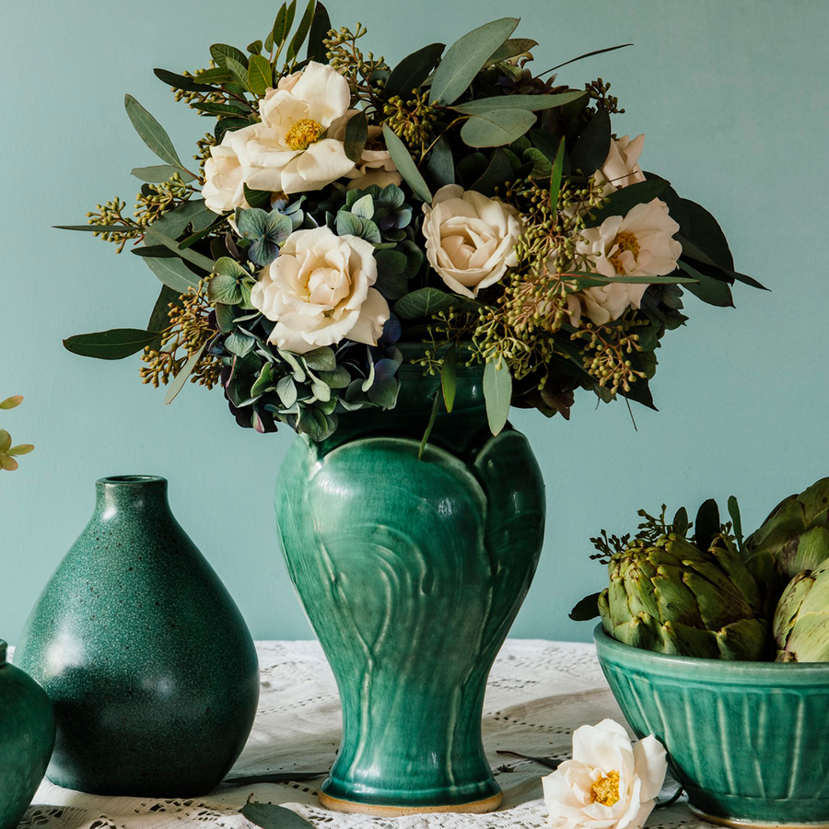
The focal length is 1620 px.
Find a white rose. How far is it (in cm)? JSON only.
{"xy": [321, 291], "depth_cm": 98.4}
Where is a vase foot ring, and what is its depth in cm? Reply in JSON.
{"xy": [410, 810], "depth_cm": 109.2}
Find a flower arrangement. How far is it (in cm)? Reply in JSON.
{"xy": [402, 232], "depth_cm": 101.2}
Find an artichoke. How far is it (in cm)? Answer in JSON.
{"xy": [683, 599], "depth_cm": 103.6}
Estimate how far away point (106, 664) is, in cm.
108.2
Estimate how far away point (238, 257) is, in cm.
103.3
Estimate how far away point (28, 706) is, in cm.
101.7
